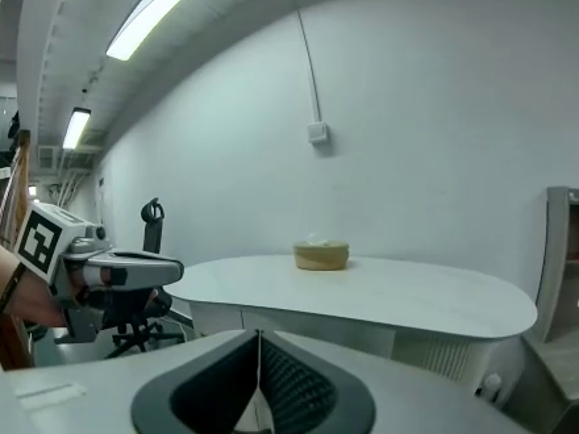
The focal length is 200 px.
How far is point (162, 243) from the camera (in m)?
1.763
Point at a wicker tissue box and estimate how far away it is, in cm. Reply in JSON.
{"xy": [320, 254], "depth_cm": 70.9}
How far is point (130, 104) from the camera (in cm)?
196.7
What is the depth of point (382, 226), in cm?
77.8
